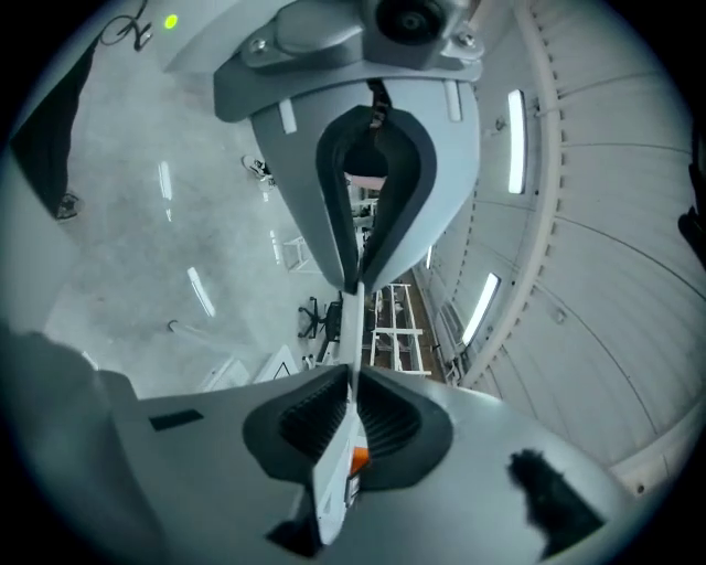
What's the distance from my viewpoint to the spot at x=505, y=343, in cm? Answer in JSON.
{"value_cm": 175.3}
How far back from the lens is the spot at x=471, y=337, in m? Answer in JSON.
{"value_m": 2.114}
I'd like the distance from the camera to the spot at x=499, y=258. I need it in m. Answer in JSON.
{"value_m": 2.025}
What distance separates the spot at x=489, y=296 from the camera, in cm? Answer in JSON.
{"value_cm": 177.9}
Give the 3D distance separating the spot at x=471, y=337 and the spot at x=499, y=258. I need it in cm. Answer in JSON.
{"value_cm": 123.7}
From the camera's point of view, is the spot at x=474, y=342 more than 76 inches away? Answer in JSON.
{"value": true}
